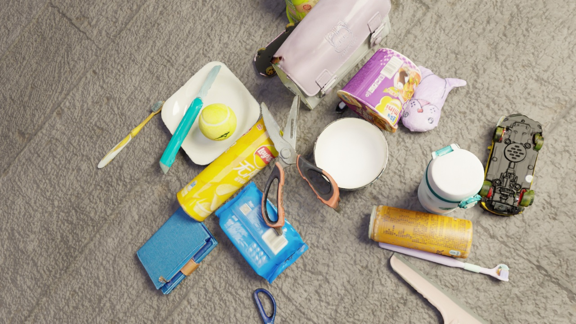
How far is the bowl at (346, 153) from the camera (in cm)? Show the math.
Opposite edges: (313, 152), (388, 152)
Real size across the view: about 12.3 cm
Size in pixels = 388 - 313 = 75 px
Focal length: about 410 px
Distance = focal length * real size / size in pixels = 410 * 12.3 / 75 = 67.2 cm
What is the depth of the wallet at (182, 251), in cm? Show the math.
Opposite edges: (203, 224), (150, 278)
Real size across the view: about 13.7 cm
Size in pixels = sqrt((203 - 150)^2 + (278 - 224)^2) = 76 px
Distance = focal length * real size / size in pixels = 410 * 13.7 / 76 = 73.9 cm
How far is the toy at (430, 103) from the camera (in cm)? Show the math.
Opposite edges: (431, 71), (411, 131)
Real size across the view: about 10.2 cm
Size in pixels = sqrt((431 - 411)^2 + (131 - 71)^2) = 63 px
Distance = focal length * real size / size in pixels = 410 * 10.2 / 63 = 66.4 cm
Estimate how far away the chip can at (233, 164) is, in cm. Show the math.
Opposite edges: (183, 210), (268, 134)
Real size across the view: about 20.0 cm
Size in pixels = sqrt((268 - 183)^2 + (210 - 134)^2) = 114 px
Distance = focal length * real size / size in pixels = 410 * 20.0 / 114 = 71.9 cm
